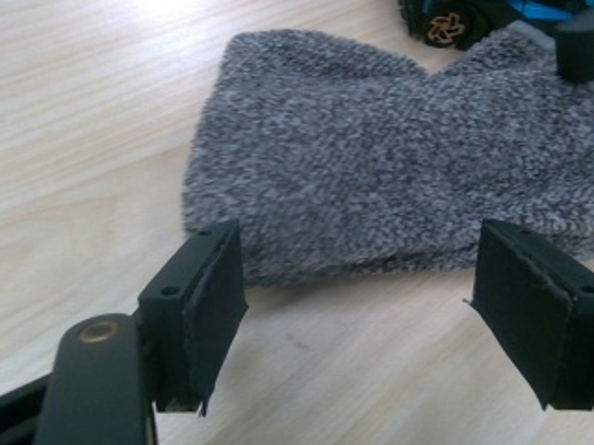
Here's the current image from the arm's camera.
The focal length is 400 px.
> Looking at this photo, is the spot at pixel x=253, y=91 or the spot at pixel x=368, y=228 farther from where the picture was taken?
Farther: the spot at pixel x=253, y=91
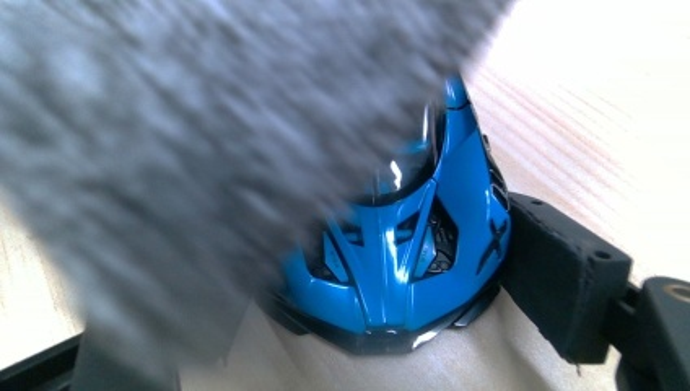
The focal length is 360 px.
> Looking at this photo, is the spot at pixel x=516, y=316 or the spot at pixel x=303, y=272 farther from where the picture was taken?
Farther: the spot at pixel x=516, y=316
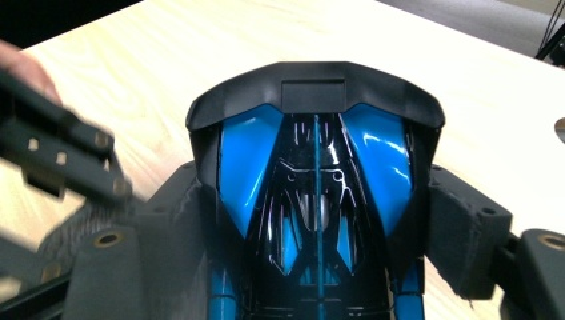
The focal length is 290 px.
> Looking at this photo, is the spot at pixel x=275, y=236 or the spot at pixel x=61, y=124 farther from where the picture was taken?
Farther: the spot at pixel x=61, y=124
